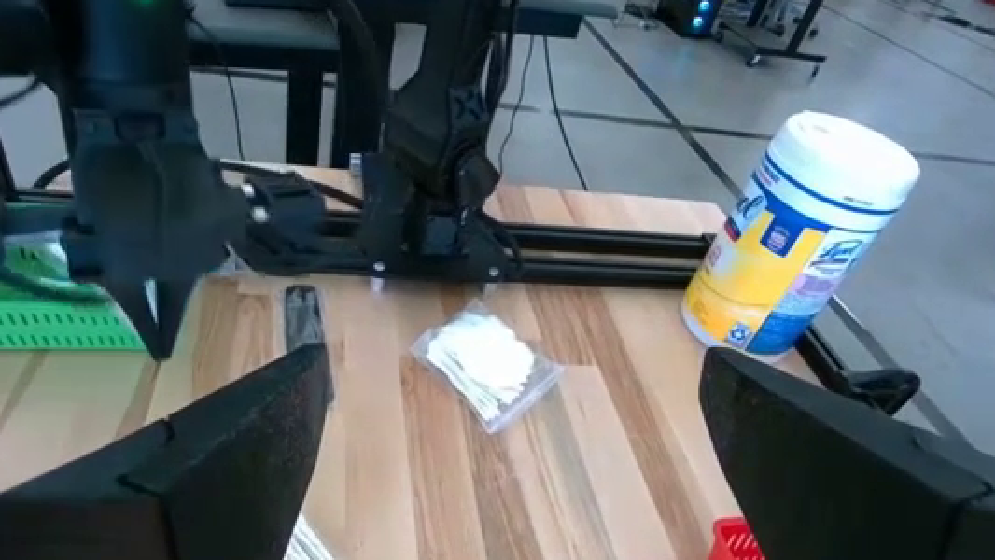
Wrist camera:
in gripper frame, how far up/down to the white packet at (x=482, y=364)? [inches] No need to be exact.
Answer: For the arm to point straight at the white packet at (x=482, y=364), its up/down shift in the end effector's frame is 7 in down.
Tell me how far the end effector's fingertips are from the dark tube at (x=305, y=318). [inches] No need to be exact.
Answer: Around 17 in, I'd say.
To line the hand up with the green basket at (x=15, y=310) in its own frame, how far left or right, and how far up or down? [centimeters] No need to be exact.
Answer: Move the gripper 30 cm left and 11 cm down.
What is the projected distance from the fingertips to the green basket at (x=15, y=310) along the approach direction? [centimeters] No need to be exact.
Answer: 26 cm forward.
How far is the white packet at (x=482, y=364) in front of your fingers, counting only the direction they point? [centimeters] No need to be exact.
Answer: The white packet at (x=482, y=364): 33 cm.
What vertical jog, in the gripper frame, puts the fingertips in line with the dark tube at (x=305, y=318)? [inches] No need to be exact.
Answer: The TCP, moving up or down in the end effector's frame to center on the dark tube at (x=305, y=318), needs to go 6 in down.
